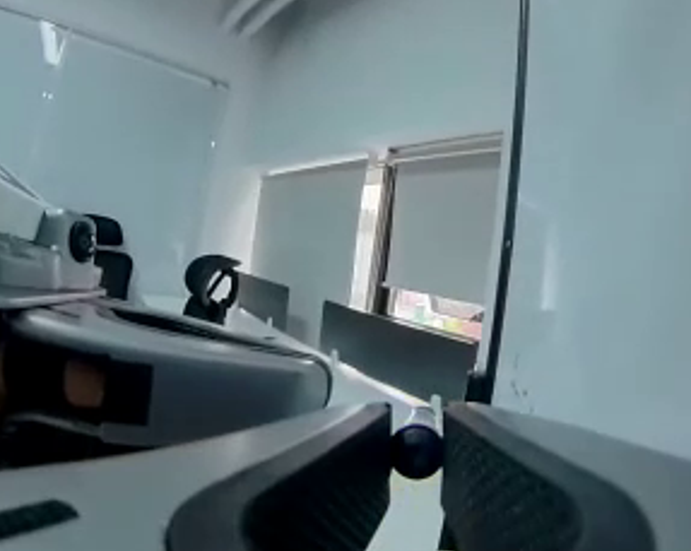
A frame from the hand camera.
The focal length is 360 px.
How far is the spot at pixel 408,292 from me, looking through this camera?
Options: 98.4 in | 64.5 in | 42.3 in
64.5 in
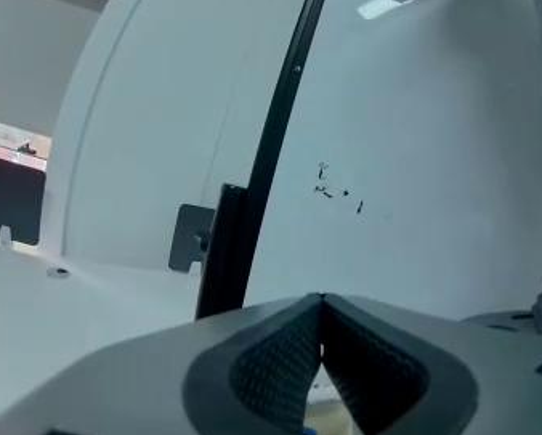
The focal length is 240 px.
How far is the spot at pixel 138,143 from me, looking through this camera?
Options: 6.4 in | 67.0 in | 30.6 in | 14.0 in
30.6 in
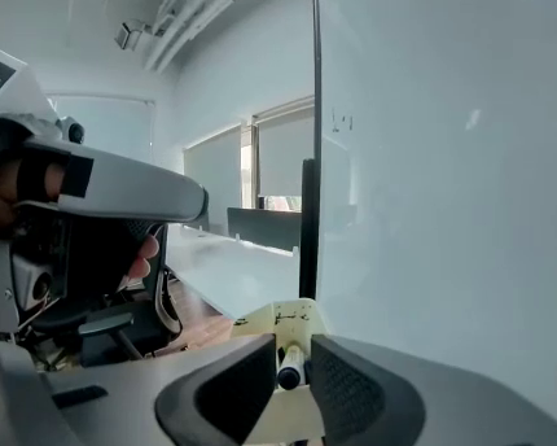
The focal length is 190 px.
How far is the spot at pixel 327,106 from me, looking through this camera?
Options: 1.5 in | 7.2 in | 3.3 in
7.2 in
